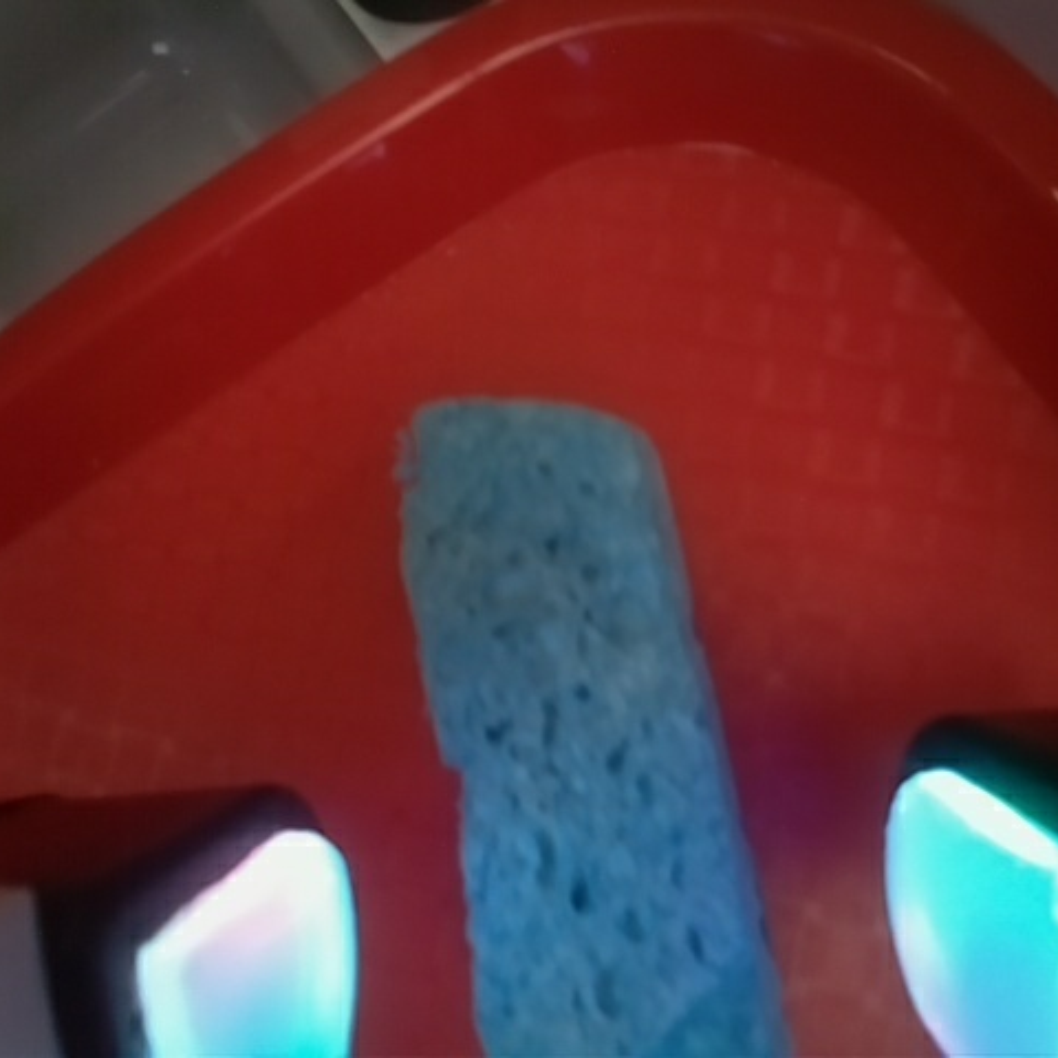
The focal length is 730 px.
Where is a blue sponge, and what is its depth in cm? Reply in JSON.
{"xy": [618, 937], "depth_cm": 6.8}
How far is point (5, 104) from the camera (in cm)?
17.8
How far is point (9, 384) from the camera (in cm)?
8.8
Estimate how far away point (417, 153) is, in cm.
9.5
